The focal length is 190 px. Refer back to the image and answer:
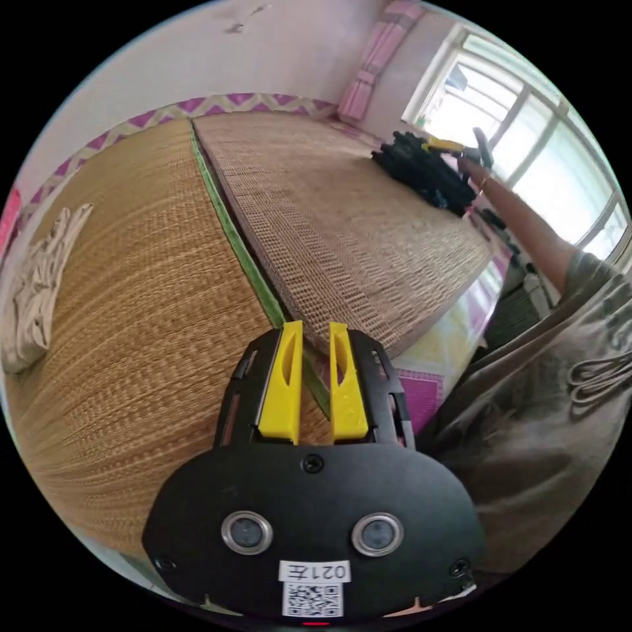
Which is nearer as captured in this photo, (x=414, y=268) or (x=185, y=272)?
(x=185, y=272)

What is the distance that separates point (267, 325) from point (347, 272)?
209mm

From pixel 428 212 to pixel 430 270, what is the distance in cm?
48.8

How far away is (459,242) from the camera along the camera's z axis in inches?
27.69

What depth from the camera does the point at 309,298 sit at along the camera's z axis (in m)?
0.334

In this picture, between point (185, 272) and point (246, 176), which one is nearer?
point (185, 272)

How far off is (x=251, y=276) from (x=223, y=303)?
7.1cm

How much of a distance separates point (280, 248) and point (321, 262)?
0.091 metres

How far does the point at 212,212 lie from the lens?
0.351 metres

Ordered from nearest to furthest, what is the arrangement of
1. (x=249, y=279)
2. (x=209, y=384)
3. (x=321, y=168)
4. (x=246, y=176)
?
(x=209, y=384) → (x=249, y=279) → (x=246, y=176) → (x=321, y=168)

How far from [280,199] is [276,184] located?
0.104 m

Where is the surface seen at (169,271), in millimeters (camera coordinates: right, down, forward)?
(-273, -90, 266)

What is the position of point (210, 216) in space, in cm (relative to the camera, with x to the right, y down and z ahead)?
(-25.1, -24.1, 34.5)

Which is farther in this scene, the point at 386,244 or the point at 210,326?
the point at 386,244

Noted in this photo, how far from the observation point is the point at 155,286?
247 mm

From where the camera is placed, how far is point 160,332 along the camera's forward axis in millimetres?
224

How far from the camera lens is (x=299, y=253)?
1.224 feet

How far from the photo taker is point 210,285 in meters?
0.281

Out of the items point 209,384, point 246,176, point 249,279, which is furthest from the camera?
point 246,176

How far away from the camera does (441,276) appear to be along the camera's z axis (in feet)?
1.667

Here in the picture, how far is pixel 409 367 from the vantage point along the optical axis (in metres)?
0.344

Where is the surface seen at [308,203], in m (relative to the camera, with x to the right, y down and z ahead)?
(-0.032, -0.332, 0.467)

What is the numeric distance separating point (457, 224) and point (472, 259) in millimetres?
322
